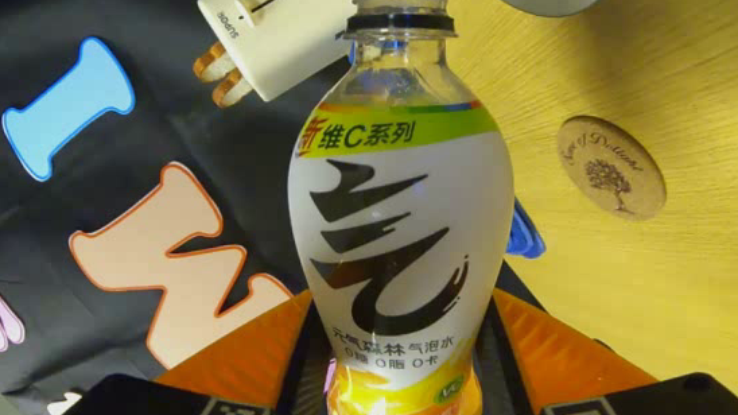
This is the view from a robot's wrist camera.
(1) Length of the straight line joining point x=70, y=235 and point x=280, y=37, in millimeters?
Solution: roughly 584 mm
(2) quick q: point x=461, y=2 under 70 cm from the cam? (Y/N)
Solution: Y.
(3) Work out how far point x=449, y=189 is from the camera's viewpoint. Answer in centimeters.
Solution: Close to 9.2 cm.
